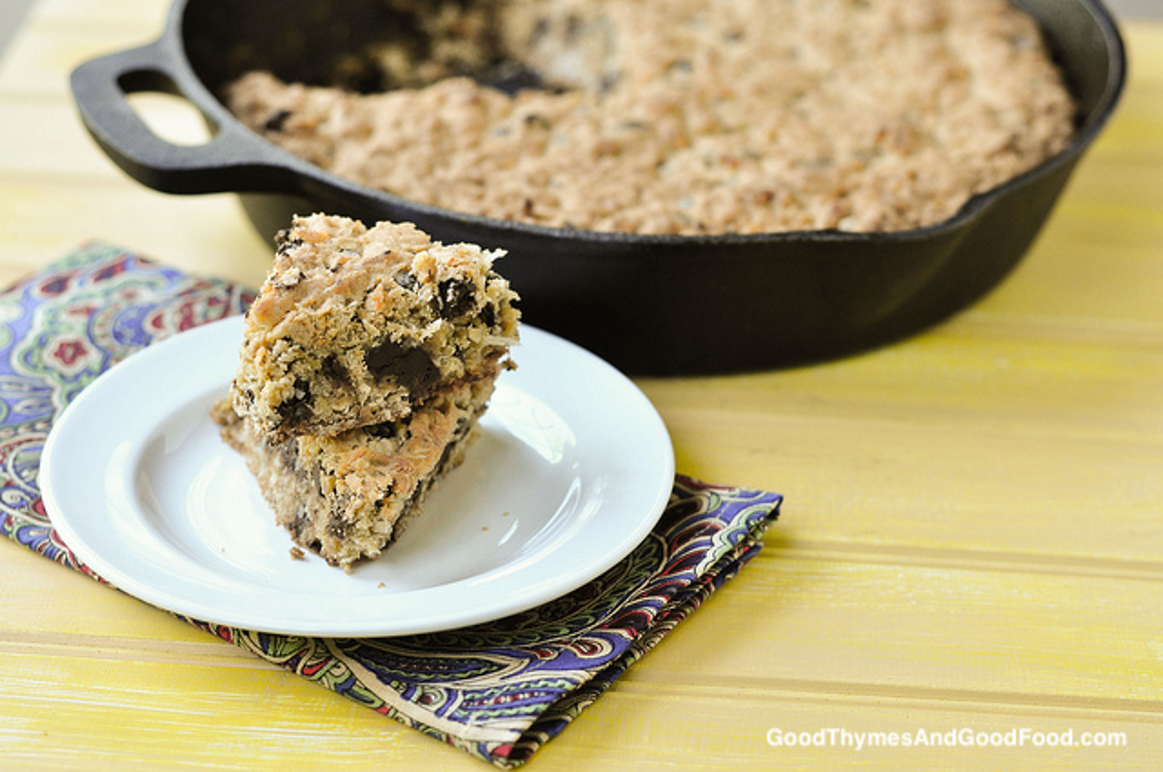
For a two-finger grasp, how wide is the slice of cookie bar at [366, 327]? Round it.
~0.07m
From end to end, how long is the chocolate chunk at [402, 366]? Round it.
~0.02m
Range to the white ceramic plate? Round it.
~0.49m
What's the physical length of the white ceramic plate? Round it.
~0.17m
